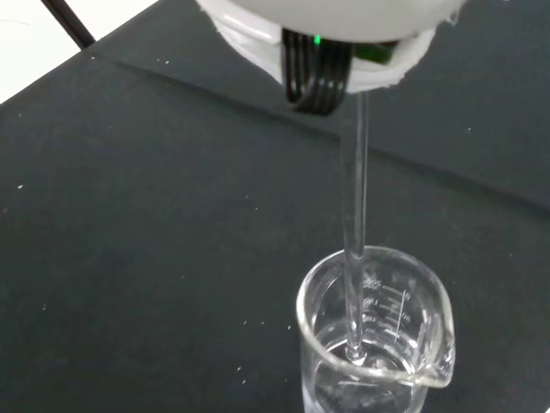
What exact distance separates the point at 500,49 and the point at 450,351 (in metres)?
0.415

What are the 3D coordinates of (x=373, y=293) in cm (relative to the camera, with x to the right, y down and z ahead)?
(5.1, 4.5, 29.4)

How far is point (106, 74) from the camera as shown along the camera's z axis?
0.564 m

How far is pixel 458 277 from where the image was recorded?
0.378 meters

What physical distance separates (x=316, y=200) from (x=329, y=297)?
154 millimetres

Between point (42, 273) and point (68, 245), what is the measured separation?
2.8cm

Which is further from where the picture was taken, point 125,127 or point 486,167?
point 125,127

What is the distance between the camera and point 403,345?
0.302m

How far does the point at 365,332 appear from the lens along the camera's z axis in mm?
316

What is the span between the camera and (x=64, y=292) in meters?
0.385

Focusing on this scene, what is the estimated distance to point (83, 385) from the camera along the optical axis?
1.108ft

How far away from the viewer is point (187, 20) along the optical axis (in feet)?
2.060

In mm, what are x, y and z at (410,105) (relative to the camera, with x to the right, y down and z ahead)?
(121, -90, 507)

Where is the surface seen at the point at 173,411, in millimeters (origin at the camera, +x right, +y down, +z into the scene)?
(-58, 118, 325)

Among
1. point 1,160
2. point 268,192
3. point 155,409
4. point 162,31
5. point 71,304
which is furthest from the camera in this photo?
point 162,31

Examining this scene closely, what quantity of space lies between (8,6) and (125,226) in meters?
1.863

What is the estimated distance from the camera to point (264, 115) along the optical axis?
0.507 metres

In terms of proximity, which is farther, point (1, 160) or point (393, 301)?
point (1, 160)

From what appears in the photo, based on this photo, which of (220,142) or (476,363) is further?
(220,142)

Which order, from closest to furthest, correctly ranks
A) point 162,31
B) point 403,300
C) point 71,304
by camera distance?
point 403,300
point 71,304
point 162,31

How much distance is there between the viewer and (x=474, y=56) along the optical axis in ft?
1.816

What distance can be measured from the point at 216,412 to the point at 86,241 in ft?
0.549

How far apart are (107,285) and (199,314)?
0.070m
